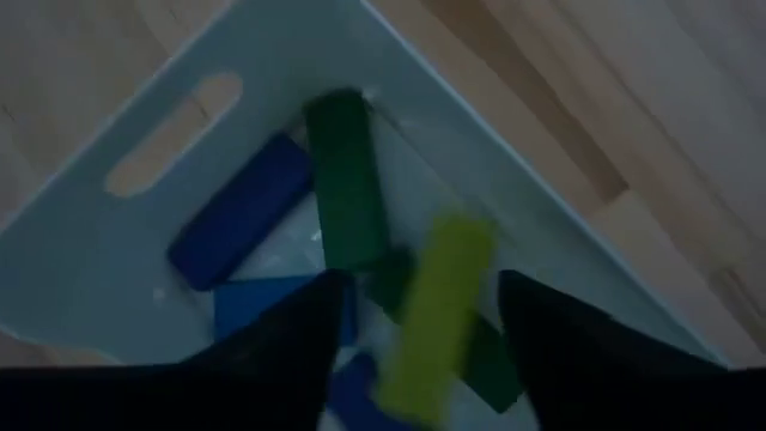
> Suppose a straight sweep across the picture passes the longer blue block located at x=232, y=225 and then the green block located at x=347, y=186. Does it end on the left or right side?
right
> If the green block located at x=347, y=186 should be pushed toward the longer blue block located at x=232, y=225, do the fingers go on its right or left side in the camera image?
right
